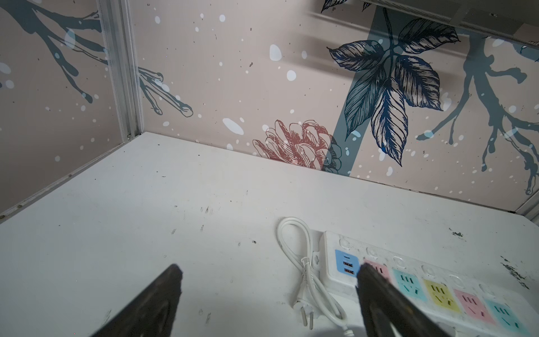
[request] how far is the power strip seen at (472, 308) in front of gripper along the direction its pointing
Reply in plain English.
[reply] The power strip seen at (472, 308) is 8.0 centimeters ahead.
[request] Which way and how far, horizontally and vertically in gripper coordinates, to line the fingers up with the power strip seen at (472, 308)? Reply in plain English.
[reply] Aligning the claw with the power strip seen at (472, 308) in the gripper's frame takes 27.2 centimeters to the right and 18.4 centimeters down.
